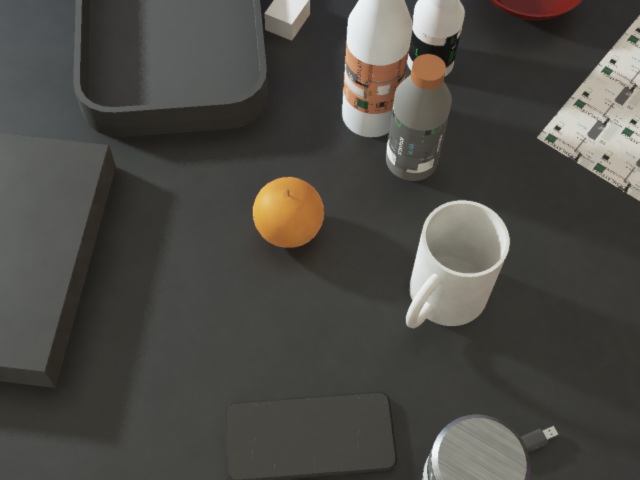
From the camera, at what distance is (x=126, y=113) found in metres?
0.915

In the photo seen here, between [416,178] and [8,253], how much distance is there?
399 mm

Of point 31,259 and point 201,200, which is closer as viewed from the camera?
point 31,259

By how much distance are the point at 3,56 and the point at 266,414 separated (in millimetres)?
502

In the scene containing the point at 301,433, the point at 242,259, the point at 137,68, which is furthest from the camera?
the point at 137,68

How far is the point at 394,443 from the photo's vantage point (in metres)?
0.789

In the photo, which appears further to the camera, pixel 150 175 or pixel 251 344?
pixel 150 175

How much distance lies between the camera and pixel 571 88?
0.989 m

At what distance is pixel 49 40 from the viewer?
1009 mm

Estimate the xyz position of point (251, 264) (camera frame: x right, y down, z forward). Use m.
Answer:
(-0.066, 0.024, 0.879)

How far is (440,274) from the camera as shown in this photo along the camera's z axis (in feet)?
2.542

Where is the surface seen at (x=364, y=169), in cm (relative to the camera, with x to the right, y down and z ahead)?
(4.5, -7.2, 93.4)

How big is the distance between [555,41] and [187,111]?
41.9cm

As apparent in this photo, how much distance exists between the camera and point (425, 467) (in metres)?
0.722

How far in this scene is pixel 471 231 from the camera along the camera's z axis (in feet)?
2.735

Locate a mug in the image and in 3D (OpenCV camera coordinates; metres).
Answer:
(460, 250), at (0.133, 0.010, 0.869)

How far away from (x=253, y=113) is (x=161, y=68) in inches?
4.81

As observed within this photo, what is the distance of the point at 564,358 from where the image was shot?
83.8cm
